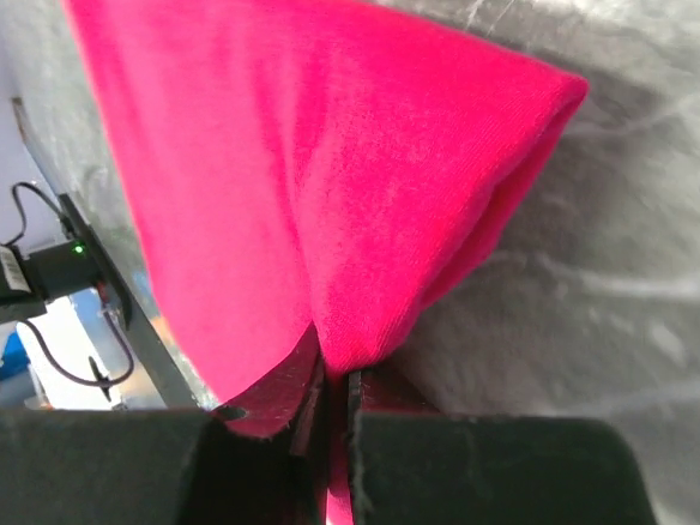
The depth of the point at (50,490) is 1.2 inches.
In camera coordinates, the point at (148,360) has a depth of 22.5 inches.
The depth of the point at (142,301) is 19.7 inches.
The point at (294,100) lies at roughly 5.4 inches from the camera.
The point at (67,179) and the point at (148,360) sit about 9.6 inches from each other.
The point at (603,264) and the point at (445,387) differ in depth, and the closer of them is the point at (603,264).
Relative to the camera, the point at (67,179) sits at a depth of 23.0 inches.
